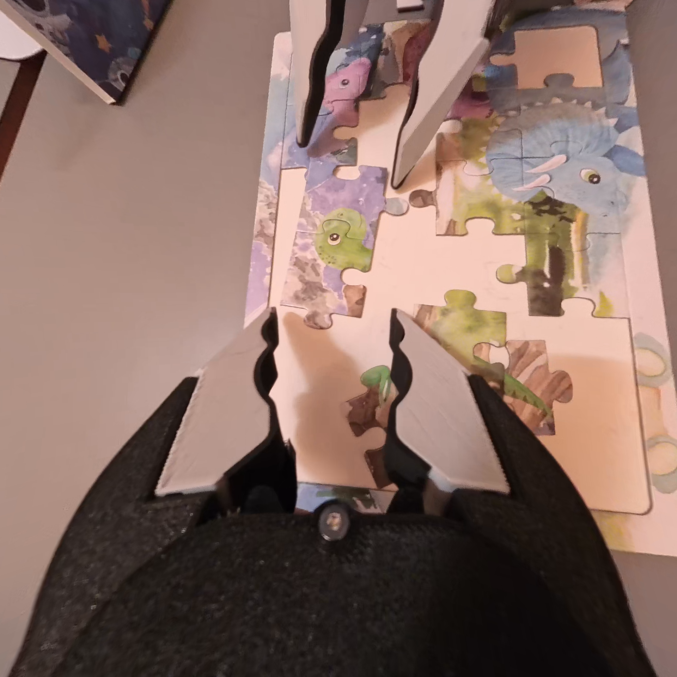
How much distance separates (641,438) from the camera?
0.439 feet

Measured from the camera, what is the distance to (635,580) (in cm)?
12.5

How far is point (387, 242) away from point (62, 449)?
0.221 metres

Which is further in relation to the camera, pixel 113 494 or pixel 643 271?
pixel 643 271

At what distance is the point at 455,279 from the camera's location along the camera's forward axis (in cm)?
15.7

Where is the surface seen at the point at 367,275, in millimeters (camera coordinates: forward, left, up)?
(162, -16, 36)

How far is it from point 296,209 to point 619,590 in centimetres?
18.8

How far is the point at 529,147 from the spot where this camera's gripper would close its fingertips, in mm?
145

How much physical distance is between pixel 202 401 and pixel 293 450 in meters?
0.081

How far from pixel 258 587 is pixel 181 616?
0.035ft

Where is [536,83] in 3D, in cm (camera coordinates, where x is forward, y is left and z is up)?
(16.9, -11.7, 15.1)

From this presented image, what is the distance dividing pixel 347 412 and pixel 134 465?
3.94 inches

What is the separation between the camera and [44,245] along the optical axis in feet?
0.618

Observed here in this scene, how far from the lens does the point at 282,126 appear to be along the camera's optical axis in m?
0.183

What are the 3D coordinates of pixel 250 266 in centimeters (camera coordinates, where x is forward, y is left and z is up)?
(17.0, 5.3, 4.3)

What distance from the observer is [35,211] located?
0.635 feet

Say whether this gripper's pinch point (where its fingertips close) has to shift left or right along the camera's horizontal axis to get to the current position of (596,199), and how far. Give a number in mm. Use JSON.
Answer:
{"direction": "right", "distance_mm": 140}

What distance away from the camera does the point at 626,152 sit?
0.513 feet

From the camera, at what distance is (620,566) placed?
126mm

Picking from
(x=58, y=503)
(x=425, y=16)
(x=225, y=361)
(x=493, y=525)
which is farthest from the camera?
(x=425, y=16)

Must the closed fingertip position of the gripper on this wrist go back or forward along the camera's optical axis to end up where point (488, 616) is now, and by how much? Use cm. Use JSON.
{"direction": "back", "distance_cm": 11.1}

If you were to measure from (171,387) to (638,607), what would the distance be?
24.6 cm

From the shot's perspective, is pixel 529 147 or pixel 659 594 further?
pixel 529 147

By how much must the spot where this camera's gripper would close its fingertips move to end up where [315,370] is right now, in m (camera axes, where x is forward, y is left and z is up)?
(0.003, 0.012, -0.032)

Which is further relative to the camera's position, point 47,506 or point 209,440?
point 47,506

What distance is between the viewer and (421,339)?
109mm

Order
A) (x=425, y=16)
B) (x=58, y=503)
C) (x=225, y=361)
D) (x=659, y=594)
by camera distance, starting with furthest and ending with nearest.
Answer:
(x=425, y=16), (x=58, y=503), (x=659, y=594), (x=225, y=361)
